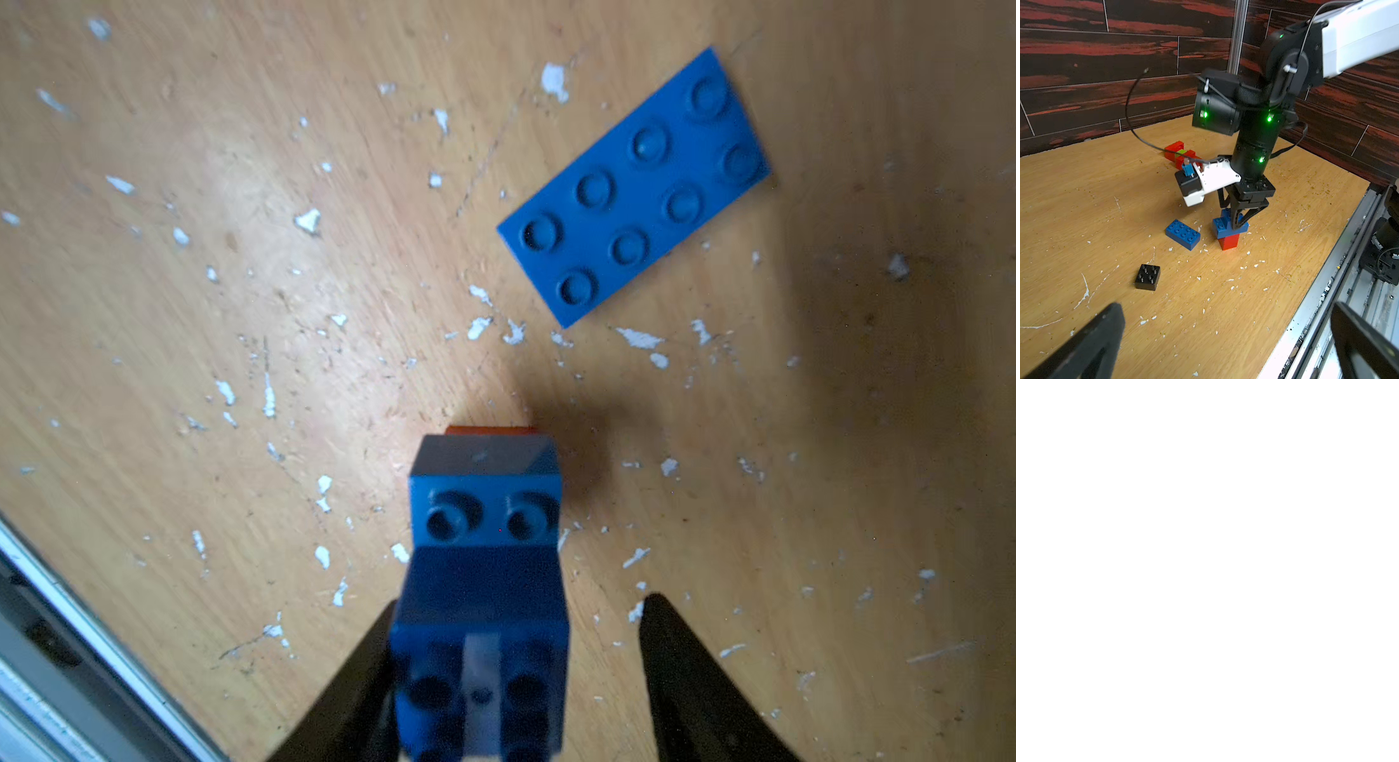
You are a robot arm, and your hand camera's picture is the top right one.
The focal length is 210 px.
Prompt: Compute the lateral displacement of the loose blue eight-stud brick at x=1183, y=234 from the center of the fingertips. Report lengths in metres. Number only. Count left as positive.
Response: 0.074

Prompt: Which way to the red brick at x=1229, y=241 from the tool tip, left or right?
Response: right

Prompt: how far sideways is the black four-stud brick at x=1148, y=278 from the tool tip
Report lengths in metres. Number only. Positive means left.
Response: 0.117

